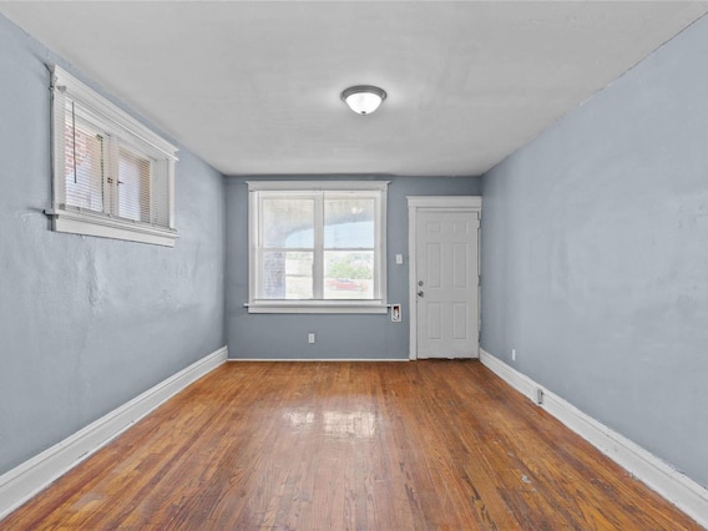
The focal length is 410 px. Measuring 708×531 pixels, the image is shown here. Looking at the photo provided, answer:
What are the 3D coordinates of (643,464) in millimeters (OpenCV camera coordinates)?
(1672, 1147, 2394)

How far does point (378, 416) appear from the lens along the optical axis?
3405 millimetres

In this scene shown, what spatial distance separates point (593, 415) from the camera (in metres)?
2.91

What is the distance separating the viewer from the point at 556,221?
352cm

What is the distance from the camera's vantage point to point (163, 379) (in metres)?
3.77

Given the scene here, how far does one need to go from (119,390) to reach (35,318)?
1.01 metres

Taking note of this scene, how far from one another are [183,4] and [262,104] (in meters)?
1.17

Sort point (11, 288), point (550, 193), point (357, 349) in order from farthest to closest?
point (357, 349) → point (550, 193) → point (11, 288)

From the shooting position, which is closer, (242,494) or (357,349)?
(242,494)

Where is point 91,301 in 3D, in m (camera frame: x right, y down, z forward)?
(-1.78, 0.24, 2.76)

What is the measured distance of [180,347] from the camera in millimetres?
4123

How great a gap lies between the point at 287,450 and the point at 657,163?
2.87 metres

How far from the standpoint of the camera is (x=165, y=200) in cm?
386

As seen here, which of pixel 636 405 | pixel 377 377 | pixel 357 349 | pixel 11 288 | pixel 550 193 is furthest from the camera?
pixel 357 349

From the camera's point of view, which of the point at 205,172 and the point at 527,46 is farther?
the point at 205,172

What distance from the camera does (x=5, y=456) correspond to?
6.74 feet

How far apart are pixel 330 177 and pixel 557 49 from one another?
11.4ft

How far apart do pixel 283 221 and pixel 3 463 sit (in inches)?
157

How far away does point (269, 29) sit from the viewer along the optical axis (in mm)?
2114

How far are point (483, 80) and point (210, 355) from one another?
13.5ft

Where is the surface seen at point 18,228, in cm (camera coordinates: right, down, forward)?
(-178, -19, 216)

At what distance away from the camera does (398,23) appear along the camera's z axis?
2067 mm

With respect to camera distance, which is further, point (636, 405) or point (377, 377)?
point (377, 377)
